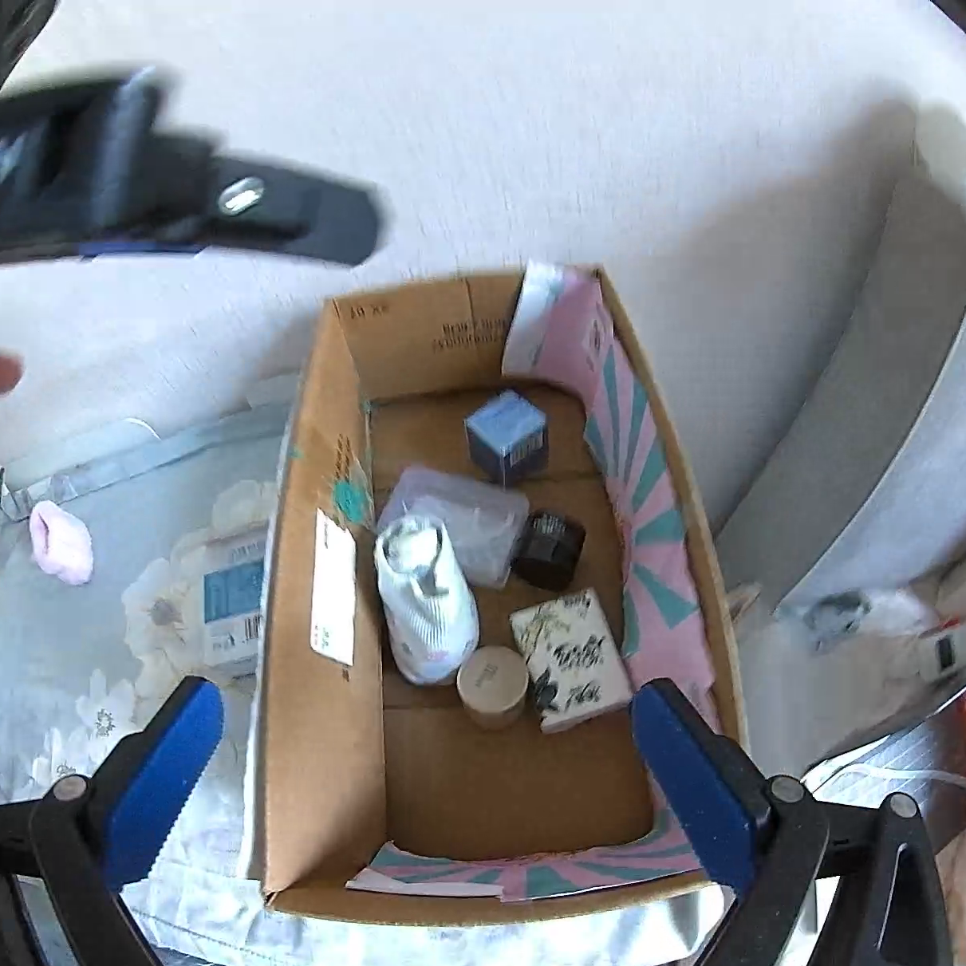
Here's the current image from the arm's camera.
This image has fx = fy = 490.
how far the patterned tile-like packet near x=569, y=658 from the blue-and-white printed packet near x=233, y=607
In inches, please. Approximately 7 inches.
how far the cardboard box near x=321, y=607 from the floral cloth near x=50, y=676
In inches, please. Approximately 11 inches.
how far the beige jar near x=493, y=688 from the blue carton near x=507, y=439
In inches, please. Approximately 5 inches.
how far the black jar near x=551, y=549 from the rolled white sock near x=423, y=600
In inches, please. Approximately 3 inches.
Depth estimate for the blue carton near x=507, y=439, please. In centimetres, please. Approximately 27 centimetres.
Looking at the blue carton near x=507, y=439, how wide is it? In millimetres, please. Approximately 51 millimetres.
